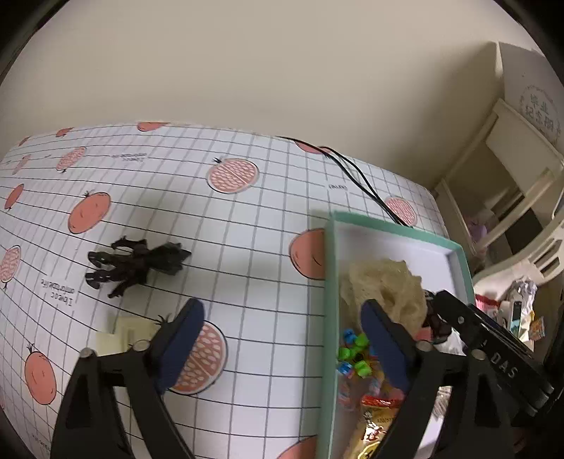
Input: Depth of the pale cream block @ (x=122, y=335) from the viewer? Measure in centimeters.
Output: 12.1
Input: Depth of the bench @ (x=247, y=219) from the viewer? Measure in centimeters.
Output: 23.2
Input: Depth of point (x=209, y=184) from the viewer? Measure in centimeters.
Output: 24.7
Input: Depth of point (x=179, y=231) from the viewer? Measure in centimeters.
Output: 20.6
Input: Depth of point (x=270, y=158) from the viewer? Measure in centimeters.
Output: 29.5
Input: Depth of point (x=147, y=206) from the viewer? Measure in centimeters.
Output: 21.2
